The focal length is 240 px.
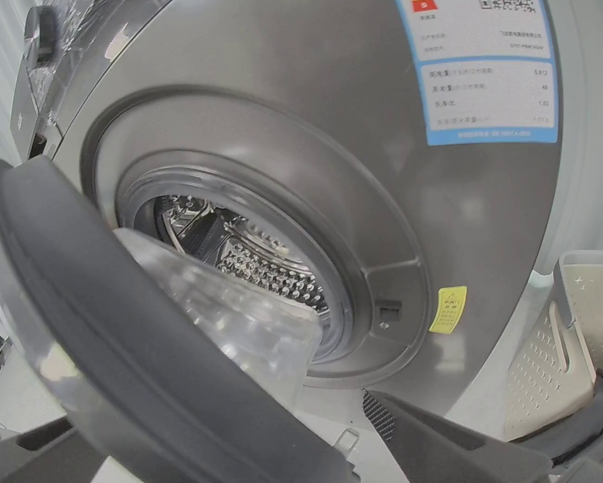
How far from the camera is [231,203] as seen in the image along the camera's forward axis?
6.89 inches

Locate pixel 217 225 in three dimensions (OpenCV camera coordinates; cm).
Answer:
(-20.5, -4.4, 57.6)

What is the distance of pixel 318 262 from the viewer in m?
0.188

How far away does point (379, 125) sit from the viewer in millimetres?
110

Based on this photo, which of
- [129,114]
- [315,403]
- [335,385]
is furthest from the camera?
[315,403]

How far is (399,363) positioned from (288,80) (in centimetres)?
25.9

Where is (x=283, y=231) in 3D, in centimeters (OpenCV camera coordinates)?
(-1.3, -0.7, 18.0)

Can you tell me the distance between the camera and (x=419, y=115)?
0.101m

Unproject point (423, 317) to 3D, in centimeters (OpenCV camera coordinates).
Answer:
(9.7, 5.6, 17.9)

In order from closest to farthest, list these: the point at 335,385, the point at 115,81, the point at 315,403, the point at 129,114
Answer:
the point at 115,81
the point at 129,114
the point at 335,385
the point at 315,403

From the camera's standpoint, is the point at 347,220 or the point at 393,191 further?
the point at 347,220

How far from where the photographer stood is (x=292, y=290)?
1.666 feet

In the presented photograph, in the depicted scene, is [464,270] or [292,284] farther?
[292,284]

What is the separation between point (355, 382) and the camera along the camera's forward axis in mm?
295

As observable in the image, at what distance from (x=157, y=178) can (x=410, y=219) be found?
0.634 feet

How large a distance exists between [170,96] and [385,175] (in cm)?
13.6

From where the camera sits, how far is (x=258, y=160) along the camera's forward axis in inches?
5.82

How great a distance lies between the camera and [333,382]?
0.323m

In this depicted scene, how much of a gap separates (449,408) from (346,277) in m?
0.250

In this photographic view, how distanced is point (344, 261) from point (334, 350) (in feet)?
0.441

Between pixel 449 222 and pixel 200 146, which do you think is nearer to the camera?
pixel 449 222

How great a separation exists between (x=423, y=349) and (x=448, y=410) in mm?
157

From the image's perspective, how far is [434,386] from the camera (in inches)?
9.11
